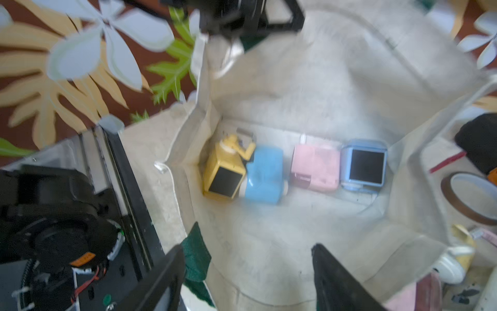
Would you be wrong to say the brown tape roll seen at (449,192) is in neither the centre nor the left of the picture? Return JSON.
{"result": "no"}

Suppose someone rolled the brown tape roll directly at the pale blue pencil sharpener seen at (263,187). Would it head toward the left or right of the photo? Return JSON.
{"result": "left"}

